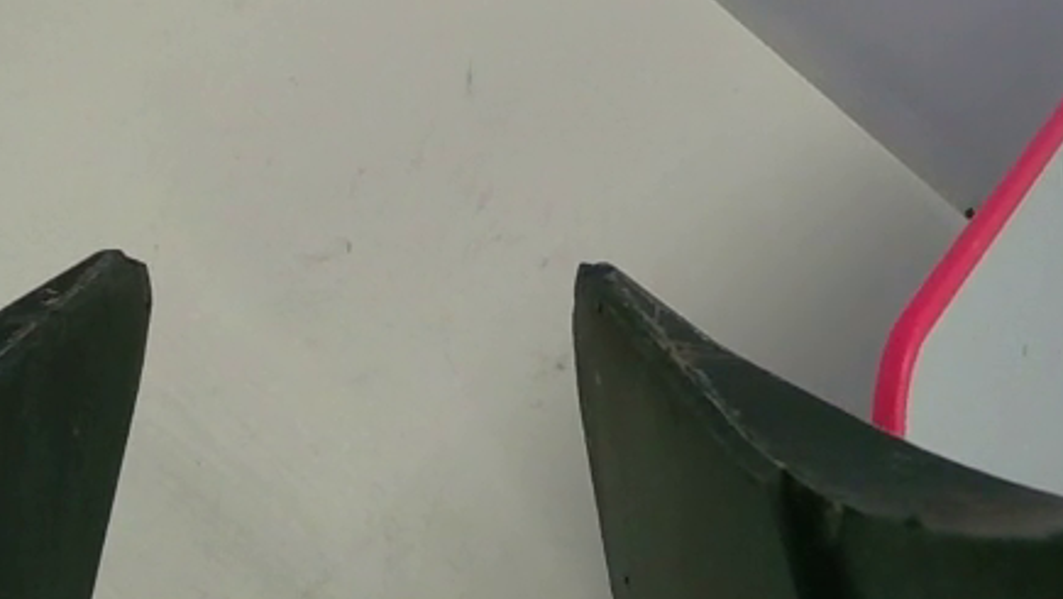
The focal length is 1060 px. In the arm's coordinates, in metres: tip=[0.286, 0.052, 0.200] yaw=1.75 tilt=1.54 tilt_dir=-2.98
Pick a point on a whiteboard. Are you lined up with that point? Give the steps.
Whiteboard: pixel (1061, 372)
Going straight down, the gripper lands at: (37, 595)
Offset right in the picture: about 0.242 m
Offset up in the picture: about 0.058 m
Picture right, in the arm's axes = (cos(yaw), sin(yaw)) = (cos(1.75), sin(1.75)) = (-0.178, 0.984)
Picture up, in the arm's axes = (-sin(yaw), cos(yaw)) = (-0.984, -0.178)
Move = offset right * picture right + offset up * picture up = 0.242 * (-0.178, 0.984) + 0.058 * (-0.984, -0.178) = (-0.100, 0.228) m
Goal = tip + move = (0.286, 0.052) + (-0.100, 0.228) = (0.186, 0.280) m
Distance to move = sqrt((-0.100)^2 + 0.228^2) = 0.249 m
Lined up (within 0.02 m)? 0.249 >= 0.02, so no
